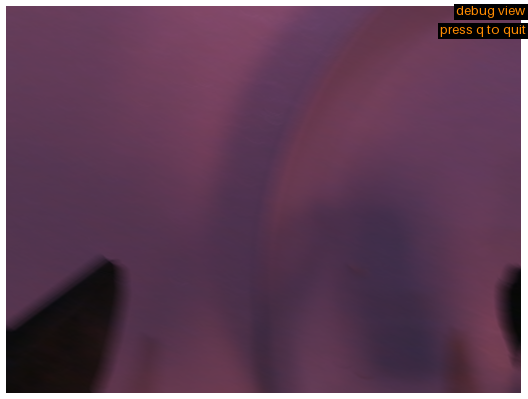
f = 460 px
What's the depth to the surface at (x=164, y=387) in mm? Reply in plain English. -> From the lens, the surface at (x=164, y=387) is about 133 millimeters away.
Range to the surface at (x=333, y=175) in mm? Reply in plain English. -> Looking through the camera, the surface at (x=333, y=175) is about 129 millimeters away.
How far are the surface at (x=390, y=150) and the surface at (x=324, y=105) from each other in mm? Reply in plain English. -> Going straight from the surface at (x=390, y=150) to the surface at (x=324, y=105) covers 23 millimeters.
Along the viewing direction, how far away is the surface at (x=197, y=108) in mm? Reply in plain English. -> Judging by eye, the surface at (x=197, y=108) is 135 millimeters from the camera.
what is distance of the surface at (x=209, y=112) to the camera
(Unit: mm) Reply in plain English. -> The range from the camera to the surface at (x=209, y=112) is 135 millimeters.
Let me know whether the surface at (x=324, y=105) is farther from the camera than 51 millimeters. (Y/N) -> Y
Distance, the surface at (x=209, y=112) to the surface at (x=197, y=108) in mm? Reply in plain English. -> The distance of the surface at (x=209, y=112) from the surface at (x=197, y=108) is about 4 millimeters.
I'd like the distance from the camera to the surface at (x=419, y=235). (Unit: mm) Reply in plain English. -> The depth at the surface at (x=419, y=235) is 128 millimeters.
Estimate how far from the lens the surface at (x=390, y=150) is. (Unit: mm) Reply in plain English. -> The picture puts the surface at (x=390, y=150) at a depth of 129 millimeters.
